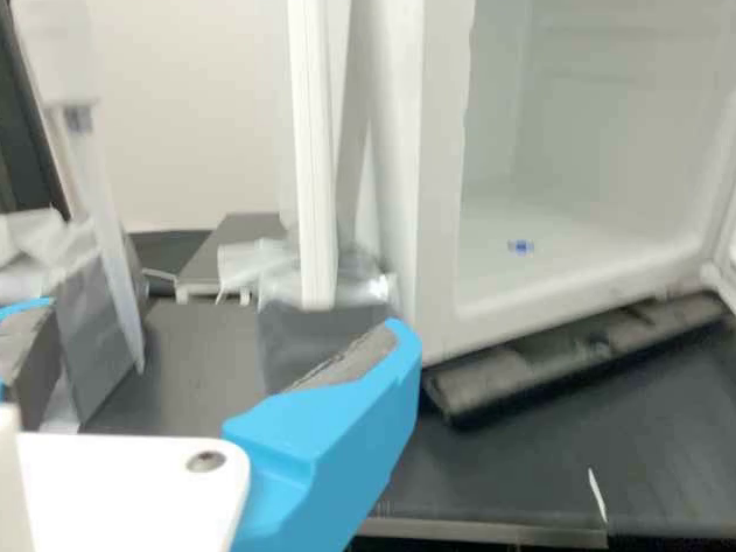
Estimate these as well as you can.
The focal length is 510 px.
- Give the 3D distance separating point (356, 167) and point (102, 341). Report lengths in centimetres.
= 23.4
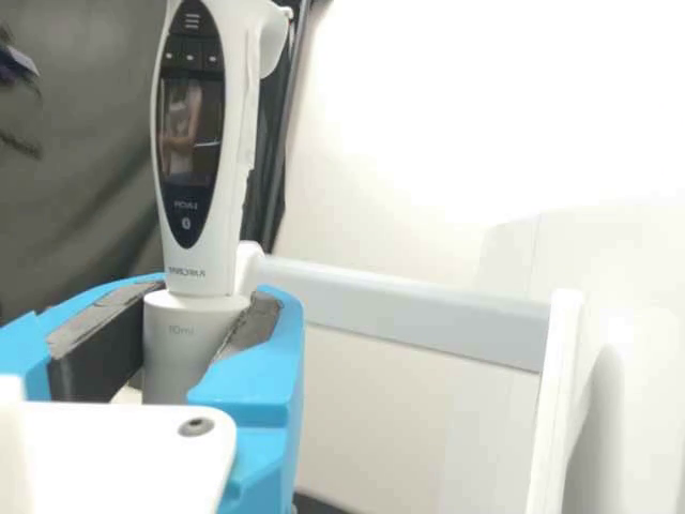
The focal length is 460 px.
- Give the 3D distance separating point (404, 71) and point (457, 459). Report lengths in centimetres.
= 85.1
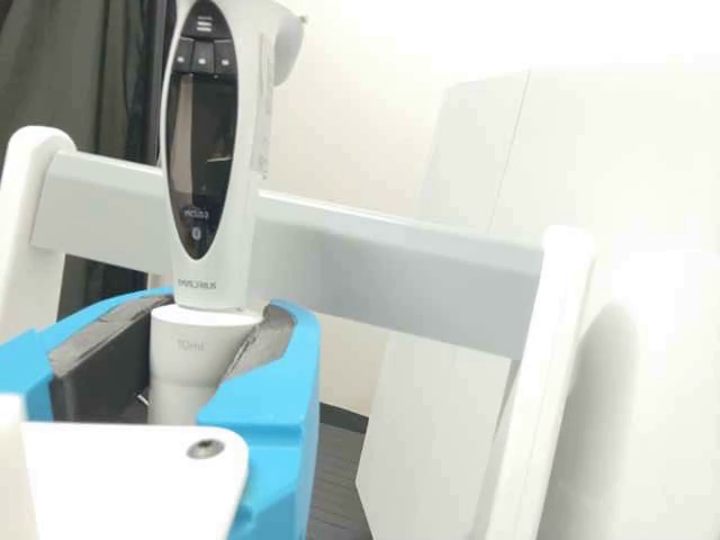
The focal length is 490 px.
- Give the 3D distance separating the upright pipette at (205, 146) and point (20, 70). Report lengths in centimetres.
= 100.7
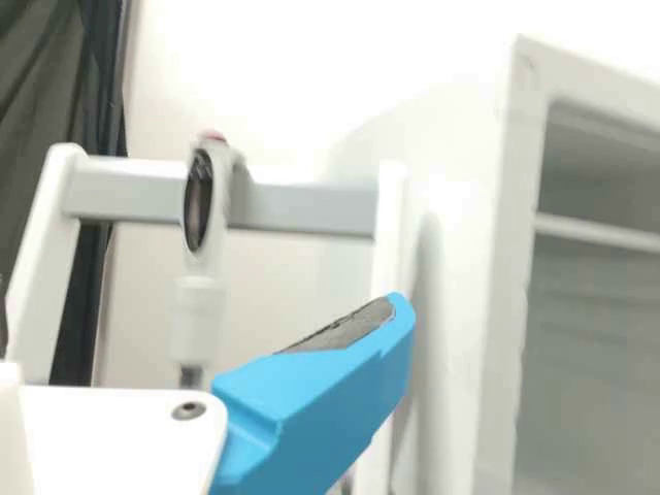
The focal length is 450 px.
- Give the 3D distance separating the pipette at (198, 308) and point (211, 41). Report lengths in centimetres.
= 95.6
